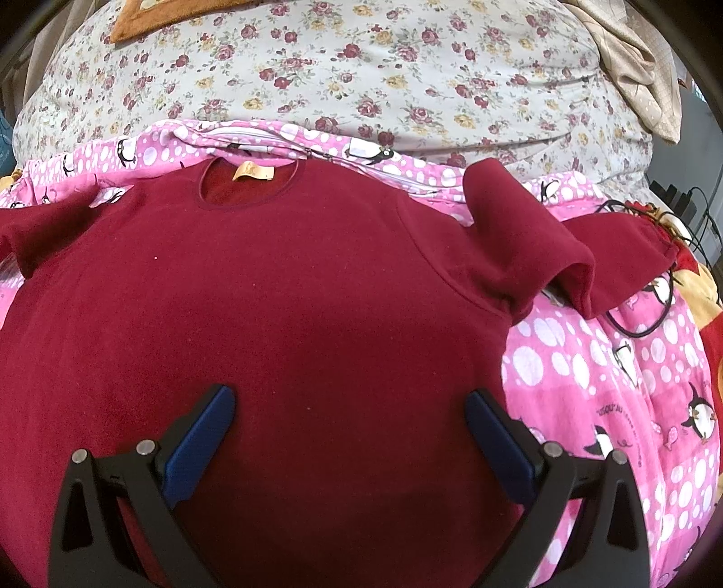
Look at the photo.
**Question:** Range to the spot at pixel (514, 341)? Use a full sentence.
**Answer:** The distance from the camera to the spot at pixel (514, 341) is 136 mm.

**Question:** is the camera less than 29 mm away from the spot at pixel (215, 523)
**Answer:** No

**Question:** The spot at pixel (171, 205) is less than 86 mm from camera, true?
**Answer:** No

**Question:** Tell me the distance between the camera and the spot at pixel (292, 261). Use a full sentence.
**Answer:** The estimated depth of the spot at pixel (292, 261) from the camera is 160 mm.

**Question:** camera to the spot at pixel (455, 503) distance pls
Use a full sentence.
**Answer:** Seen from the camera, the spot at pixel (455, 503) lies at a depth of 78 mm.

**Question:** I want to know how far the spot at pixel (215, 523) is from the spot at pixel (123, 371). Use a full sentence.
**Answer:** The distance of the spot at pixel (215, 523) from the spot at pixel (123, 371) is about 81 mm.

